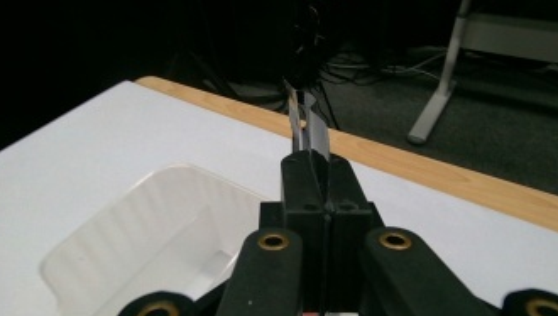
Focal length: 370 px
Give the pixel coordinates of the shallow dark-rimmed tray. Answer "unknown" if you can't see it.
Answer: unknown
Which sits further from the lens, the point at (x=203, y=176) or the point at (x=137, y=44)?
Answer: the point at (x=137, y=44)
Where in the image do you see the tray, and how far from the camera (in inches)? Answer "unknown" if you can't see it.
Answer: (x=142, y=249), 12 inches
